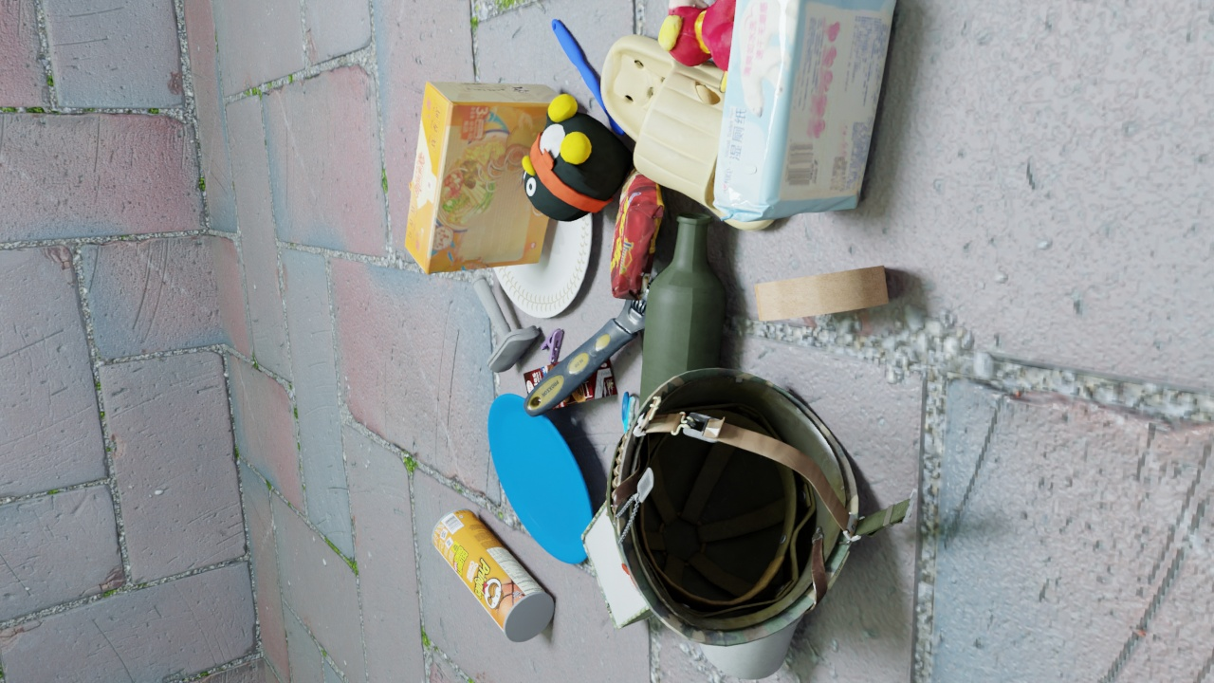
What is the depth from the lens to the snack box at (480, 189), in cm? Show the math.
Edge pixels: (473, 82), (473, 270)
Physical size across the line of sight ≈ 20.3 cm
Size in the image = 270 - 82 = 188 px
Focal length ≈ 870 px
Distance = focal length · physical size / size in the image = 870 · 20.3 / 188 = 93.9 cm
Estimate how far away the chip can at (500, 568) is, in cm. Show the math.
Edge pixels: (445, 515), (541, 632)
Physical size across the line of sight ≈ 21.0 cm
Size in the image = √((541 - 445)² + (632 - 515)²) = 151 px
Distance = focal length · physical size / size in the image = 870 · 21.0 / 151 = 121.0 cm
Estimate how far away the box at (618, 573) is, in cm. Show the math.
Edge pixels: (593, 518), (636, 622)
Physical size across the line of sight ≈ 11.4 cm
Size in the image = √((636 - 593)² + (622 - 518)²) = 113 px
Distance = focal length · physical size / size in the image = 870 · 11.4 / 113 = 87.8 cm
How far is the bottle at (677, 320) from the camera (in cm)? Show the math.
Edge pixels: (704, 215), (641, 404)
Physical size across the line of sight ≈ 18.0 cm
Size in the image = √((704 - 641)² + (404 - 215)²) = 199 px
Distance = focal length · physical size / size in the image = 870 · 18.0 / 199 = 78.7 cm
